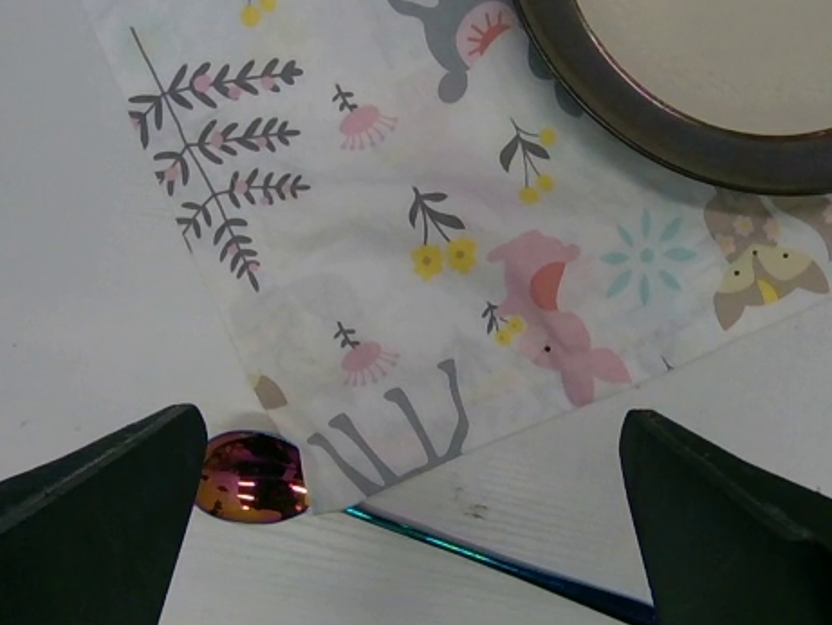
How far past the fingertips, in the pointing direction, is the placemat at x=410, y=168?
159 millimetres.
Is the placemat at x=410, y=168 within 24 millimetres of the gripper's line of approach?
No.
